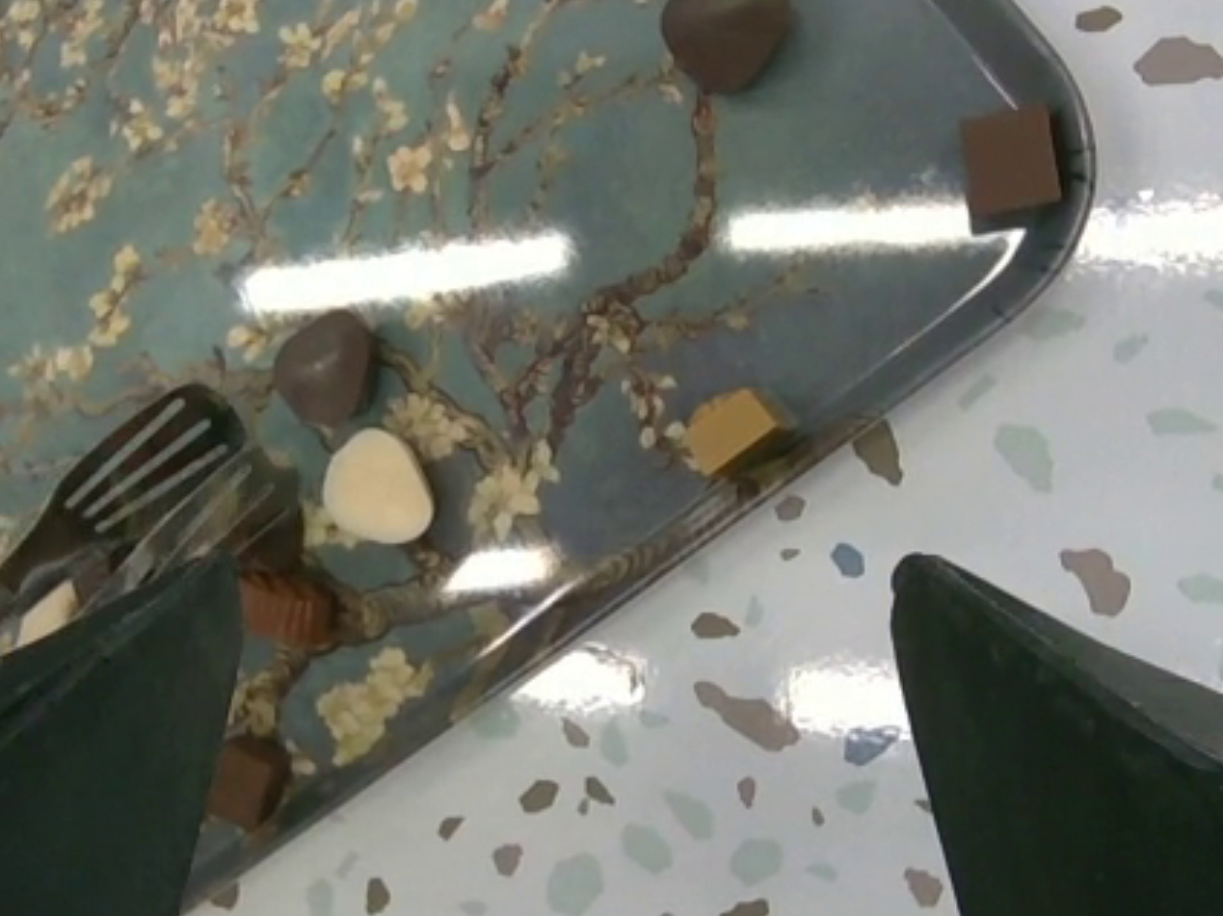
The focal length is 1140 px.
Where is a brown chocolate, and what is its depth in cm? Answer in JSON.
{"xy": [721, 21], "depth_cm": 28.3}
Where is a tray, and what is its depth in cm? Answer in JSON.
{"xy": [305, 44], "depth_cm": 35.3}
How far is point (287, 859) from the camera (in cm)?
37.0
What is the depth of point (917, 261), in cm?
29.2
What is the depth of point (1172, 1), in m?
0.27
